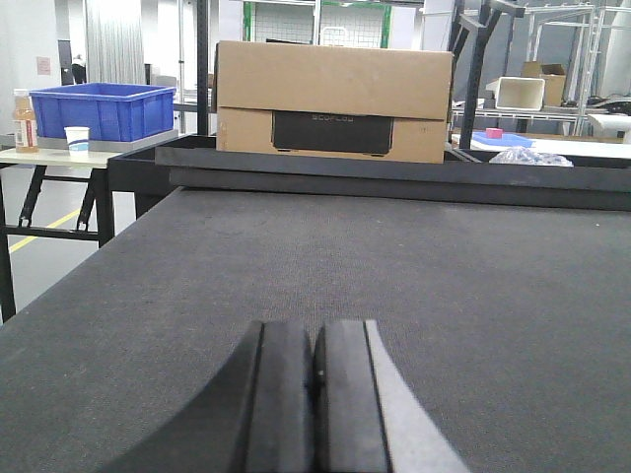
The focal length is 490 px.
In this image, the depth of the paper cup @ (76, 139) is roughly 1419 mm.
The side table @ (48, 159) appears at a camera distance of 1370 mm.
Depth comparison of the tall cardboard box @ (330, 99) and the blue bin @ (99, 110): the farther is the blue bin.
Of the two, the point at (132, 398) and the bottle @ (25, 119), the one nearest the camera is the point at (132, 398).
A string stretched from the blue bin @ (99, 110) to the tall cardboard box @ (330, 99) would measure 870 mm.
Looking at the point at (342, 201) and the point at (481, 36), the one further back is the point at (481, 36).
